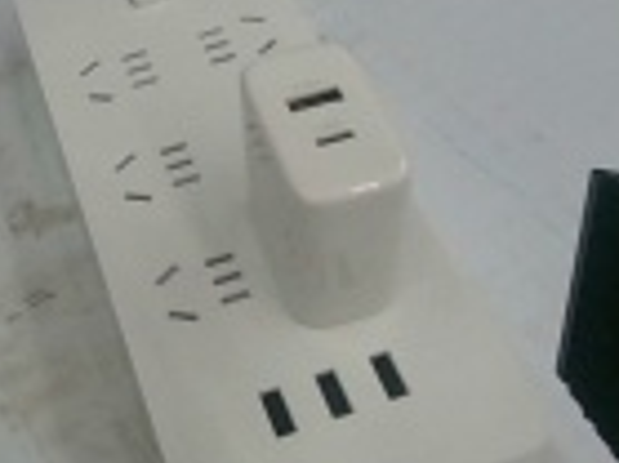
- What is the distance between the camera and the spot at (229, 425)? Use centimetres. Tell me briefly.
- Somewhere near 22.3 cm.
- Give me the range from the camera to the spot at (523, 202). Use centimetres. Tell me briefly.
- It's roughly 30.1 cm from the lens.
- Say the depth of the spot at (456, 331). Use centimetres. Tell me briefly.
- I'd estimate 23.9 cm.
